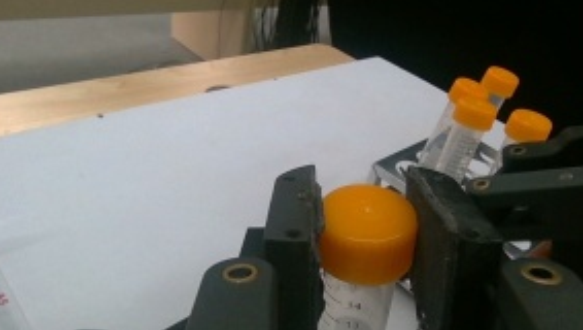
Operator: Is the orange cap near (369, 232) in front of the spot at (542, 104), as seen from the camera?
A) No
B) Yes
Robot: B)
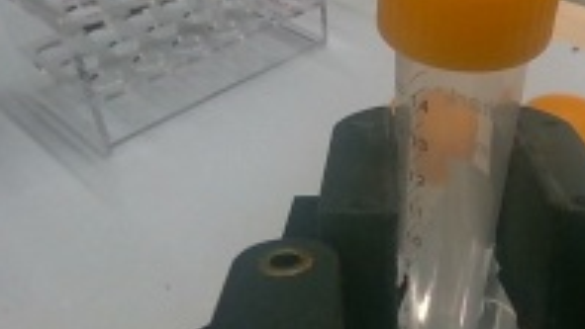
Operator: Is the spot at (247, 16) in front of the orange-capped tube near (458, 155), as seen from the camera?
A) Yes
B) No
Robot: B)
